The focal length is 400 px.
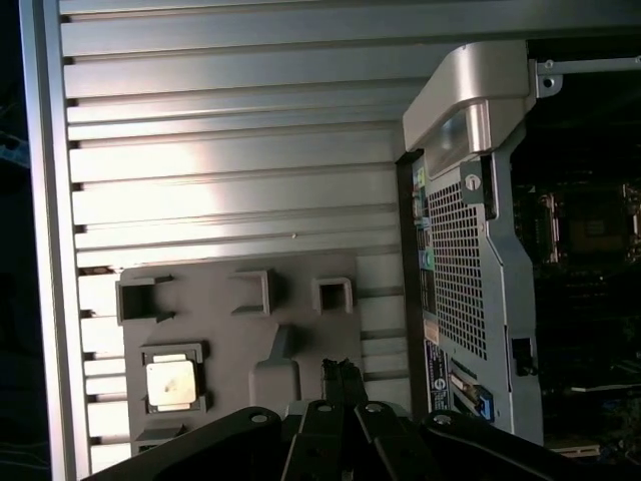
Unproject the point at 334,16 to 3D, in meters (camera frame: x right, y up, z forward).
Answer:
(0.015, 0.220, 0.374)

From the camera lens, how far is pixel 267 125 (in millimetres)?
374

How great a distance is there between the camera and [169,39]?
1.223ft

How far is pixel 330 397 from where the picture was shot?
137mm

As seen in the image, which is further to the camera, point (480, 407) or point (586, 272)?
point (586, 272)

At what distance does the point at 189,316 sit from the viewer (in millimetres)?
367

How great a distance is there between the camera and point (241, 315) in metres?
0.337

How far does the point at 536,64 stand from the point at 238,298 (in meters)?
0.286

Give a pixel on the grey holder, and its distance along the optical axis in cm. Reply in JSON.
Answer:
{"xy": [251, 332], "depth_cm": 36.7}

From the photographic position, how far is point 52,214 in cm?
37.2

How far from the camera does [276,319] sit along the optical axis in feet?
1.210

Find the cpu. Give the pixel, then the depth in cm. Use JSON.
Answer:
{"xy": [172, 381], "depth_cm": 35.1}

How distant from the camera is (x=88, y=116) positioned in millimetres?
372

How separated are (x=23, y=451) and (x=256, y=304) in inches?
51.39

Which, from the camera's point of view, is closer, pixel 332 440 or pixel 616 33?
pixel 332 440

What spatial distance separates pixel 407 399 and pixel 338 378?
0.823 feet

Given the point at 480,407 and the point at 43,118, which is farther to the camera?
the point at 43,118

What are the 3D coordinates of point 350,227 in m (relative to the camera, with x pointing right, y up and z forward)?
(0.030, 0.019, 0.376)

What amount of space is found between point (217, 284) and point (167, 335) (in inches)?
2.62
